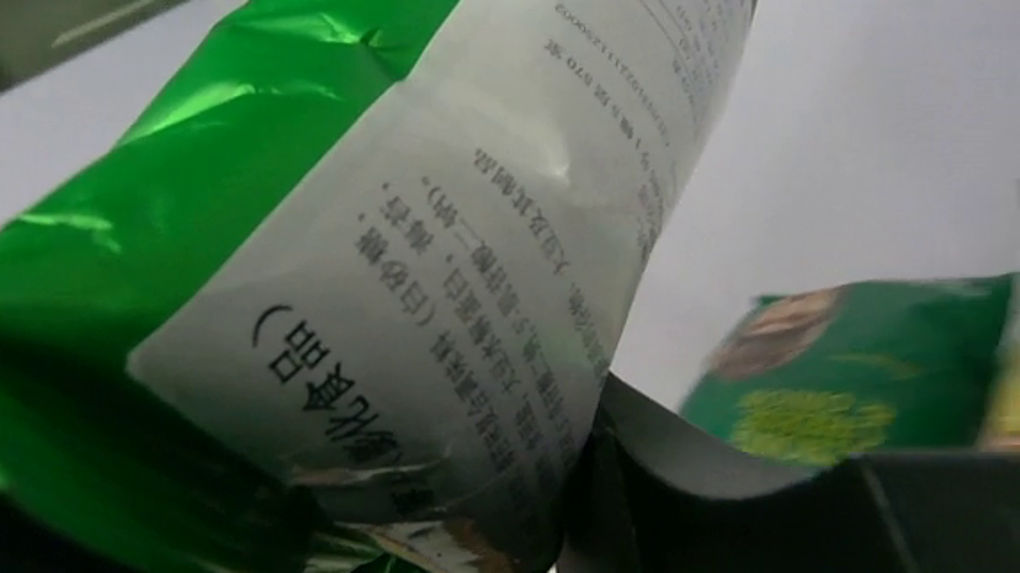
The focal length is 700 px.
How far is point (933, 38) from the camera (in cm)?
44.0
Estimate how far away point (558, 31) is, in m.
0.090
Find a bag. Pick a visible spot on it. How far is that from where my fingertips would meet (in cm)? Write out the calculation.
Where the fingertips would meet: pixel (449, 337), depth ≈ 14.9 cm
Bag: pixel (294, 346), depth ≈ 6.2 cm
Forward = object depth − fingertip depth = 6.2 − 14.9 = -8.7 cm
Right of the fingertips ≈ -1.3 cm
Down from the fingertips ≈ -1.0 cm
Total distance = √(forward² + right² + down²) = √((-8.7)² + (-1.3)² + (-1.0)²) = 8.9 cm
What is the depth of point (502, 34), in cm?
8.6
